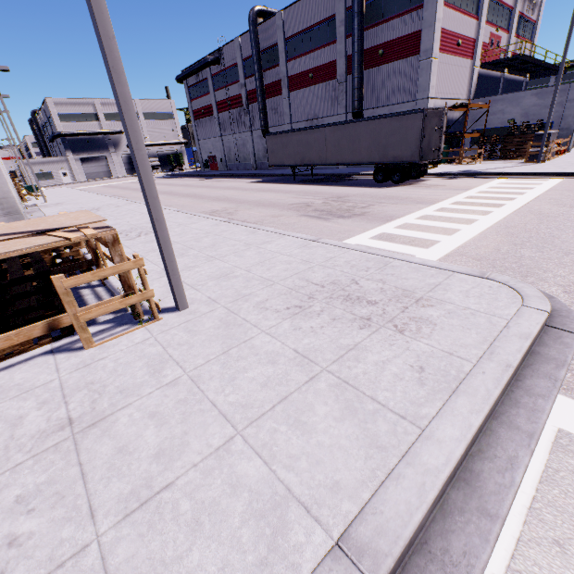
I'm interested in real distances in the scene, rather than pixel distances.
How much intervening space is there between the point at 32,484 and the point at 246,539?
205 cm

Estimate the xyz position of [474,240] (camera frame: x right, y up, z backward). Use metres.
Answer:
(5.14, 1.28, -8.05)

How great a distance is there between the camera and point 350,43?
2590 cm

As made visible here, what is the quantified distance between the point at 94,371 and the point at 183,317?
1.53m

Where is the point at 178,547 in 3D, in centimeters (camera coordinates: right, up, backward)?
(-77, -186, -212)

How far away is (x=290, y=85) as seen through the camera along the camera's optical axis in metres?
32.4

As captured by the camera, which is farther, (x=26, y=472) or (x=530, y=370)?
(x=530, y=370)

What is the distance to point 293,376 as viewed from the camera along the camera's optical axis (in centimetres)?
358

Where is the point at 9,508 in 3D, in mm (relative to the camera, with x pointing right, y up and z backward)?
(-2308, -1849, -2499)

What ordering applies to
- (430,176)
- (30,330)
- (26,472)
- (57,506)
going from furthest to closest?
(430,176)
(30,330)
(26,472)
(57,506)

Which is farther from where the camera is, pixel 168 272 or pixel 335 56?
pixel 335 56

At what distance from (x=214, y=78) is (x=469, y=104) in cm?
3460

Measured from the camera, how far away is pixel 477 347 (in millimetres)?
3712

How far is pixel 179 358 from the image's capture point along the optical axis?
4.12m

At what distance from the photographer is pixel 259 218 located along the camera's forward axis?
13190mm

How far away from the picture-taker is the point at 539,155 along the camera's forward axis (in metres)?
19.0

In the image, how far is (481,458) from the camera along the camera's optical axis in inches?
104

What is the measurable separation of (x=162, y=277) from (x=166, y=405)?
4.29 m

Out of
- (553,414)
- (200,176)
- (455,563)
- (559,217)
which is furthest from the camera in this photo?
(200,176)

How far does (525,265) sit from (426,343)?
4300 millimetres

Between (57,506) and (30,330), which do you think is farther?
(30,330)

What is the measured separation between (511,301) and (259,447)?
14.4ft

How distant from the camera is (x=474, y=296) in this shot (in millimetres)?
4838
